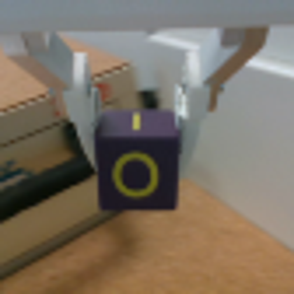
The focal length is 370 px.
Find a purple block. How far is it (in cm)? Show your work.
Location: (141, 166)
Edges: (99, 159), (176, 159)
Span in the image = 176 - 99 = 77 px
Physical span ≈ 3.6 cm
Distance = focal length · physical span / span in the image = 370 · 3.6 / 77 = 17.3 cm
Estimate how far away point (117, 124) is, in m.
0.176
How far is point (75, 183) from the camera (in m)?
0.377
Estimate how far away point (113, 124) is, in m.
0.176
